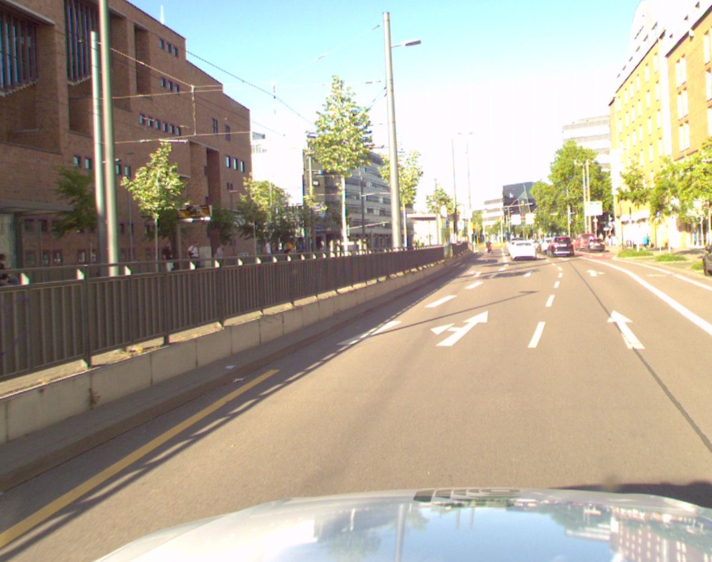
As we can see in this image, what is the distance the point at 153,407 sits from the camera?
21.7 ft

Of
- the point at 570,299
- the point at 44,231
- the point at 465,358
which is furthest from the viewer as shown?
the point at 44,231

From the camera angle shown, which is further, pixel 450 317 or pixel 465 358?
pixel 450 317

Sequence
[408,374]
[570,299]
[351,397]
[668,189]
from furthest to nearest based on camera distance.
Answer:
1. [668,189]
2. [570,299]
3. [408,374]
4. [351,397]

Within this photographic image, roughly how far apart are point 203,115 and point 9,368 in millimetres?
71278

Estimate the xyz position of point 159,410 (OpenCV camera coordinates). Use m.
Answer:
(-1.78, 1.19, 6.59)

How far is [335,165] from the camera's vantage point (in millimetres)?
18620

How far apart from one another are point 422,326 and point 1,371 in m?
8.41

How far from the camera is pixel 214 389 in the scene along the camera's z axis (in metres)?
7.67

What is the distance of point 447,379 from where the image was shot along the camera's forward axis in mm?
7698

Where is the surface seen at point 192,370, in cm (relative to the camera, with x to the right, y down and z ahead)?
(-186, 104, 825)

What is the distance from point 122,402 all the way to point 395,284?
1440 cm

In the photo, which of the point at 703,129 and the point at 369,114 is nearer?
the point at 369,114

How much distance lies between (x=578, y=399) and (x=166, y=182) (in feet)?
82.3

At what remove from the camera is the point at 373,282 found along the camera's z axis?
19506mm

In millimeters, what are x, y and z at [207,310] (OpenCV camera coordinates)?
(-1844, 354, 8950)

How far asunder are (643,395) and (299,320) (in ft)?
22.5

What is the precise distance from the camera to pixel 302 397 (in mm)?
7252

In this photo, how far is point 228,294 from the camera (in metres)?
9.60

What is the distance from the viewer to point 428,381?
775 cm

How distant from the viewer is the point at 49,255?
4429 cm

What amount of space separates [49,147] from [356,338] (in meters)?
40.0
